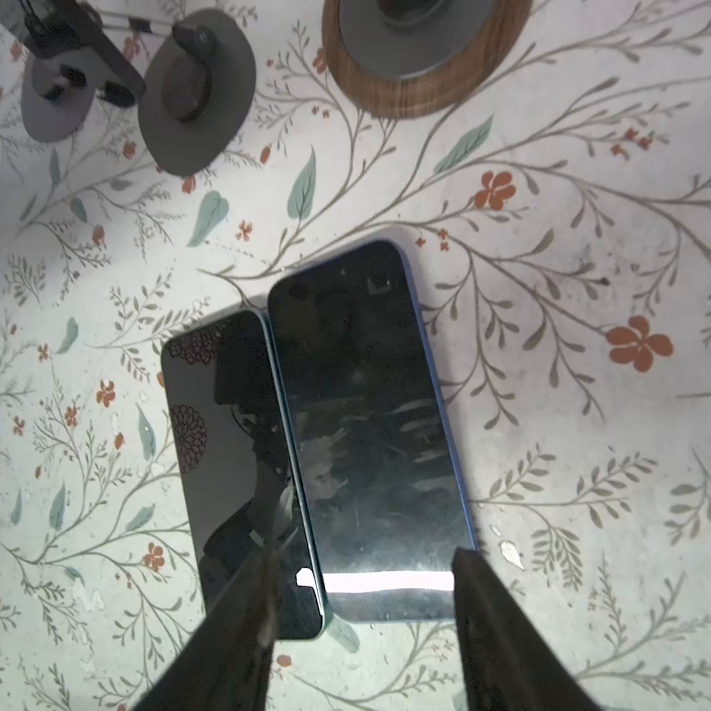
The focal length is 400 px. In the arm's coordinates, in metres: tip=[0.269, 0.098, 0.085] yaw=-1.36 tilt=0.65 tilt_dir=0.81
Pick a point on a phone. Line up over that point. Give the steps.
Phone: at (383, 490)
Spot straight below the gripper: (437, 494)
Gap right in the picture ≈ -0.023 m
Gap up in the picture ≈ -0.001 m
Picture right, in the arm's axes = (cos(yaw), sin(yaw)) = (cos(-1.36), sin(-1.36)) = (0.209, -0.978)
Picture up, in the arm's axes = (-sin(yaw), cos(yaw)) = (0.978, 0.209)
Move = gap right × picture right + gap up × picture up = -0.023 × (0.209, -0.978) + (-0.001) × (0.978, 0.209) = (-0.006, 0.022) m
Target = tip + move = (0.269, 0.098) + (-0.006, 0.022) = (0.263, 0.120) m
Distance to move = √((-0.006)² + 0.022²) = 0.023 m
Lined up before moving (within 0.02 m)? 0.023 ≥ 0.02, so no
